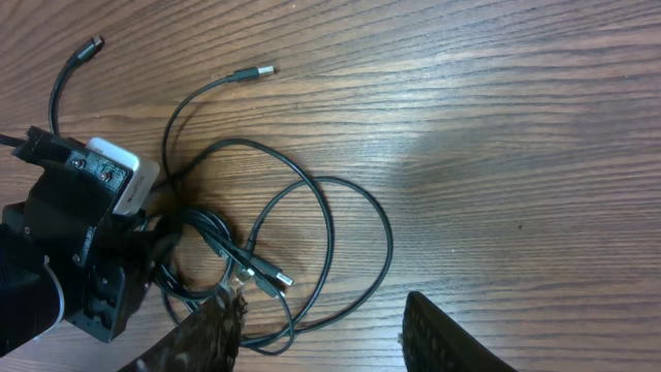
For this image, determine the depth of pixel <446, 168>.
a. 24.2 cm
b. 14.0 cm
a. 24.2 cm

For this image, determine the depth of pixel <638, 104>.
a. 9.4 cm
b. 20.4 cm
b. 20.4 cm

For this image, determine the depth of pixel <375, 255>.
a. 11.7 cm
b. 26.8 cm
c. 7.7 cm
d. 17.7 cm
b. 26.8 cm

